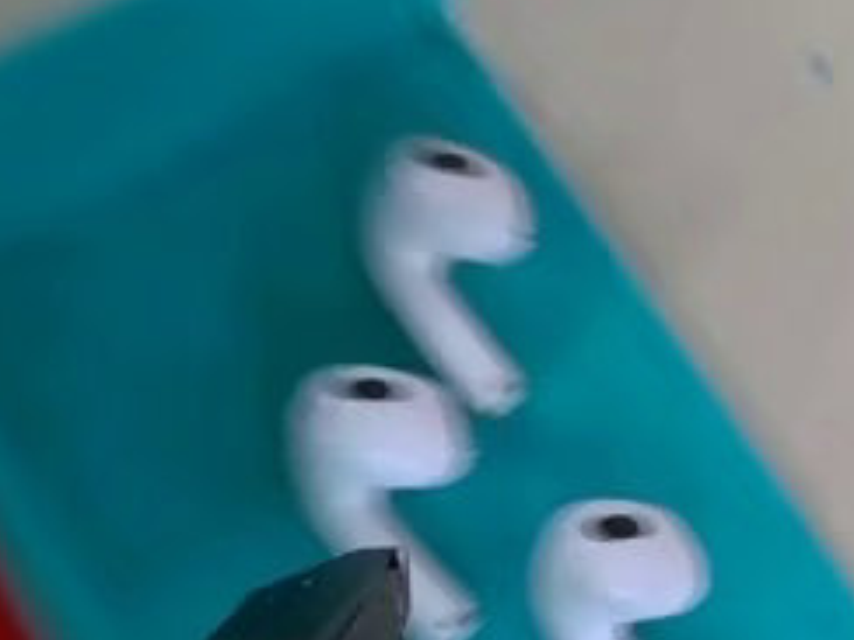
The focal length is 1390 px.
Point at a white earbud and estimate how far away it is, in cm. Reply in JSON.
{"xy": [449, 204], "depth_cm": 17.0}
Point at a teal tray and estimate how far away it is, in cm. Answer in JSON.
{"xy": [5, 281], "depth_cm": 16.4}
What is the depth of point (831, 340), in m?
0.190
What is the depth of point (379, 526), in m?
0.164
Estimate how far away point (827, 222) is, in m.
0.195
